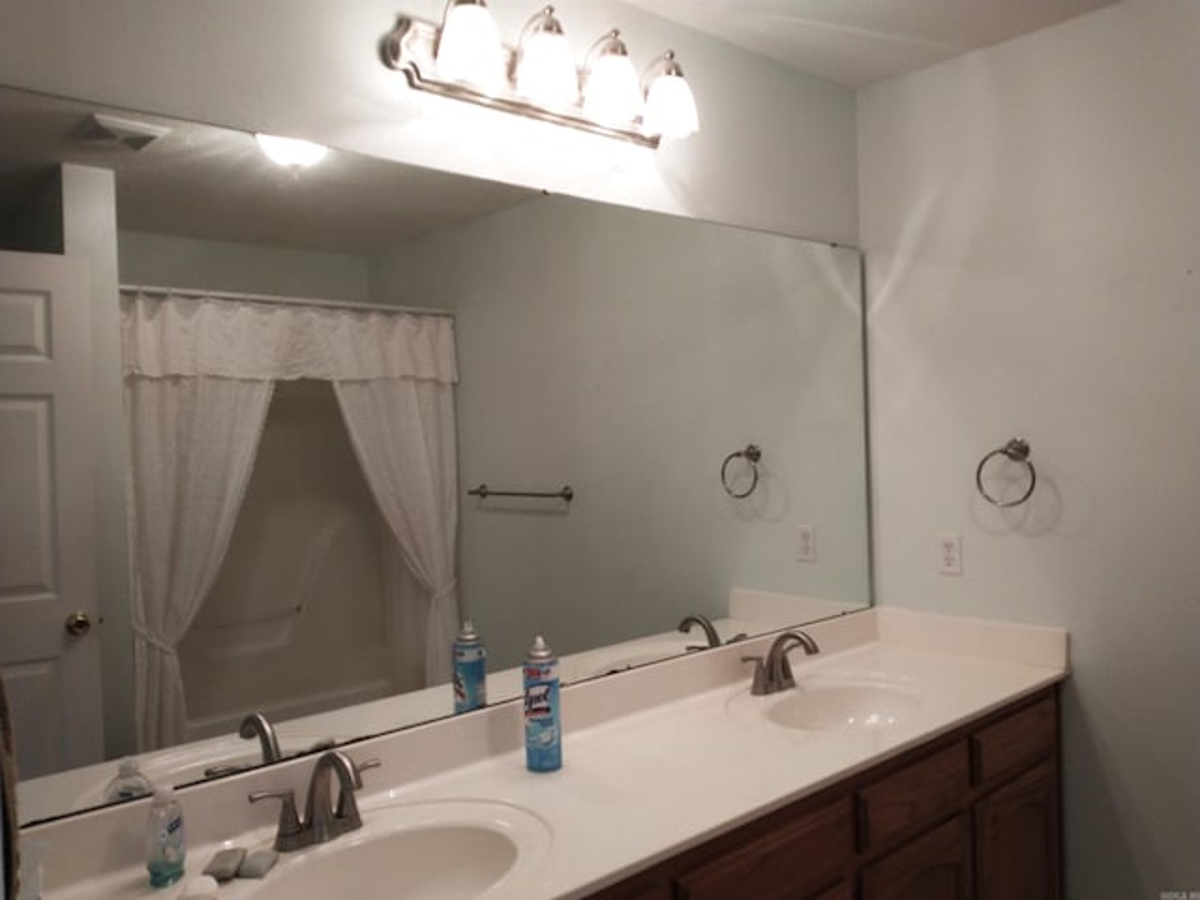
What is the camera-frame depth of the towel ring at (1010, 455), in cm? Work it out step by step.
Edges: (1012, 438), (1012, 508)
Actual size across the view ≈ 17.4 cm
Size in pixels = 508 - 438 = 70 px
Focal length ≈ 910 px
Distance = focal length · actual size / size in pixels = 910 · 17.4 / 70 = 226.2 cm
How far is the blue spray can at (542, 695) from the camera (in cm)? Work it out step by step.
Edges: (539, 635), (544, 773)
Actual size across the view ≈ 24.4 cm
Size in pixels = √((544 - 539)² + (773 - 635)²) = 138 px
Distance = focal length · actual size / size in pixels = 910 · 24.4 / 138 = 160.9 cm
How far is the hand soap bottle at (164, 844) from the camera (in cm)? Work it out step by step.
Edges: (166, 788), (166, 887)
Actual size across the view ≈ 13.7 cm
Size in pixels = 887 - 788 = 99 px
Distance = focal length · actual size / size in pixels = 910 · 13.7 / 99 = 125.9 cm
